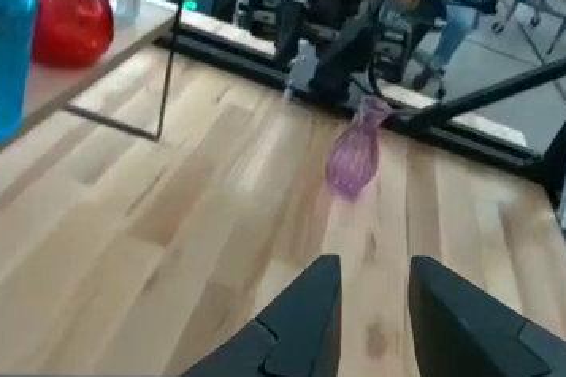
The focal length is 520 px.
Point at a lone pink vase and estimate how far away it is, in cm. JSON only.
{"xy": [355, 154], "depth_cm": 57.5}
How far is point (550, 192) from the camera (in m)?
0.790
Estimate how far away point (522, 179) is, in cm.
78.9
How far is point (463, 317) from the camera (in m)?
0.076
